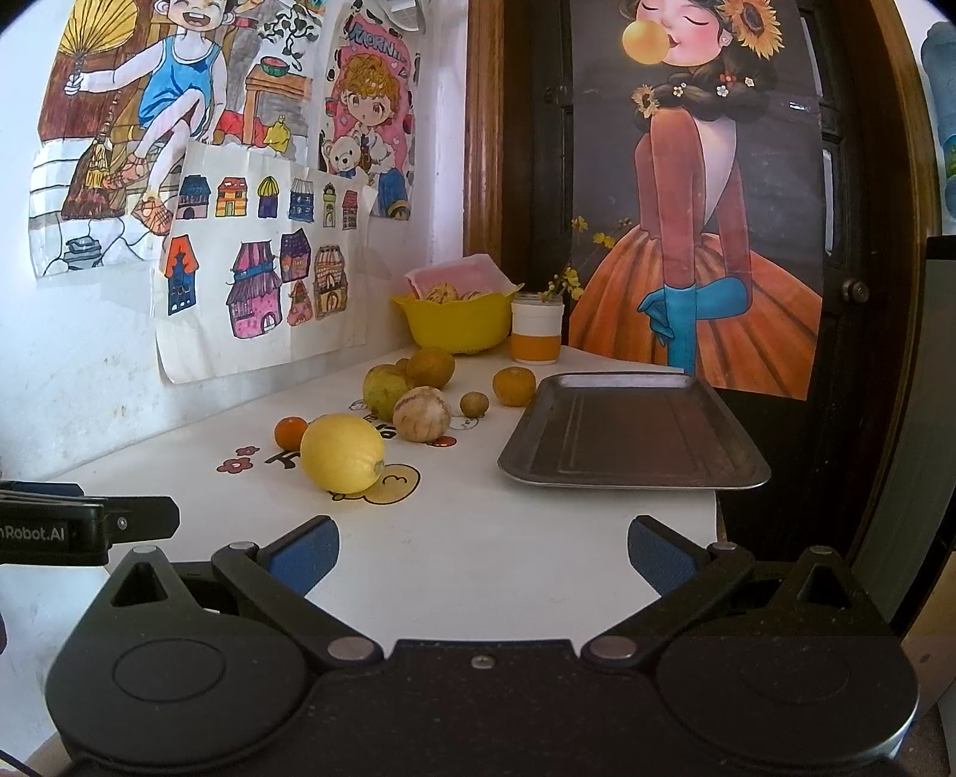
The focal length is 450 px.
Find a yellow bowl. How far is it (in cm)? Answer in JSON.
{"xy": [476, 324], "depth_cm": 69.0}
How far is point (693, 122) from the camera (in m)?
0.758
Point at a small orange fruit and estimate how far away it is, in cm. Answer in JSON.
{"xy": [515, 384], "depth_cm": 48.5}
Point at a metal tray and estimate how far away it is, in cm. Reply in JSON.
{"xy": [589, 430], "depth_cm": 41.7}
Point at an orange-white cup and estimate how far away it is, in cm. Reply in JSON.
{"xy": [536, 319], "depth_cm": 66.8}
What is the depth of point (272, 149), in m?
0.432
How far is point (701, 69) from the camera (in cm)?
70.1
